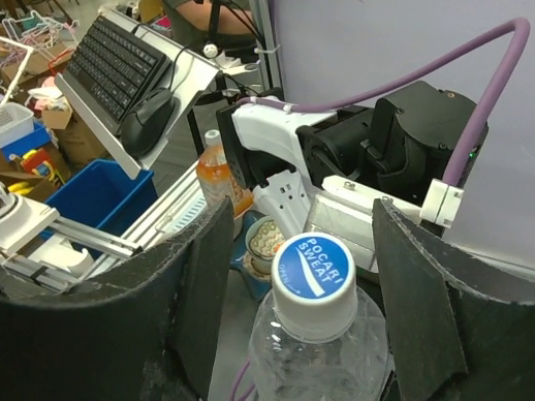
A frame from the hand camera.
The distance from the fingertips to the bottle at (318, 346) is 5.3 cm.
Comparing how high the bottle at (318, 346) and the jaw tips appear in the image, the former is lower.
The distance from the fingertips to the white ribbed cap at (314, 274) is 2.4 cm.
